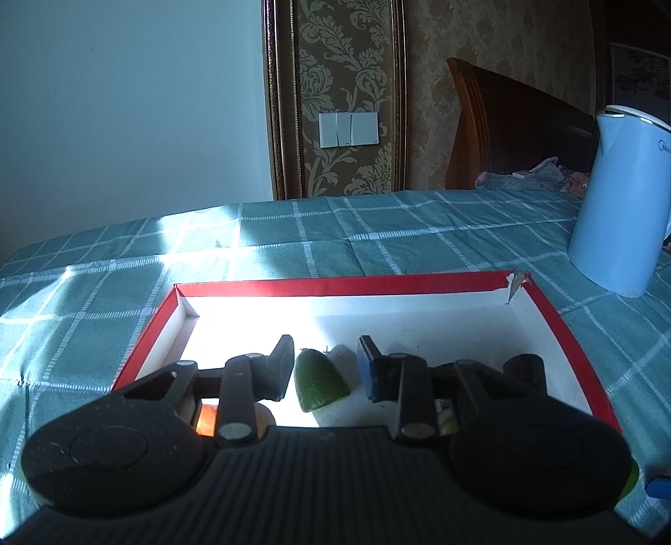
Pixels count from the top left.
Operator: Pick the farther one: point 375,278 or the green wedge at 320,380.
Robot: point 375,278
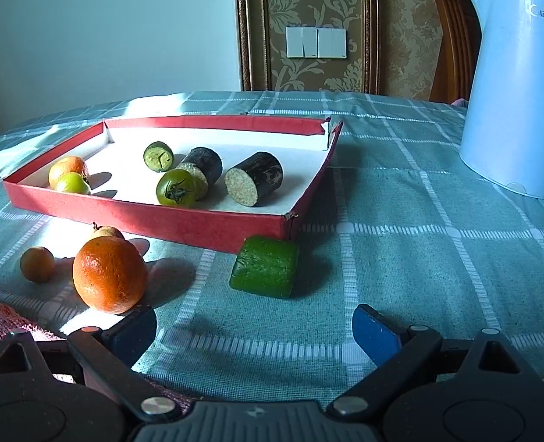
Operator: Pick the farther one: the red tray at 188,219 or the dark green tomato at 176,188.
Robot: dark green tomato
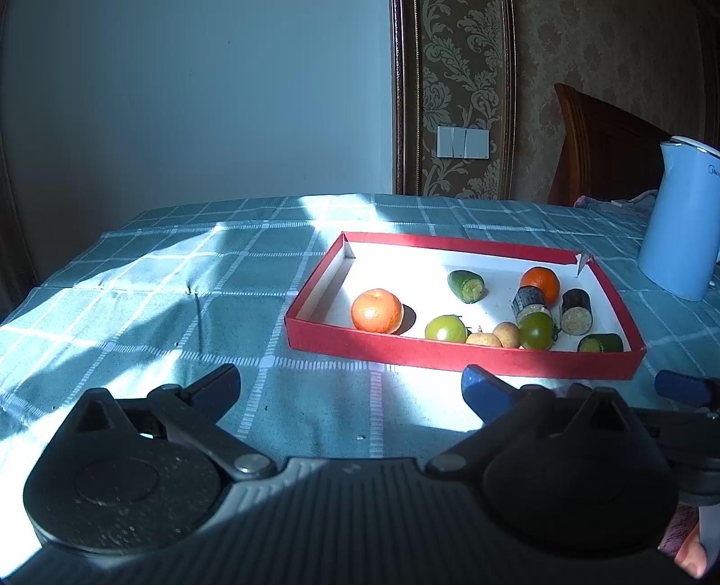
Operator: Pick the farther one: the tray at 450,355 or point 254,224.
Robot: point 254,224
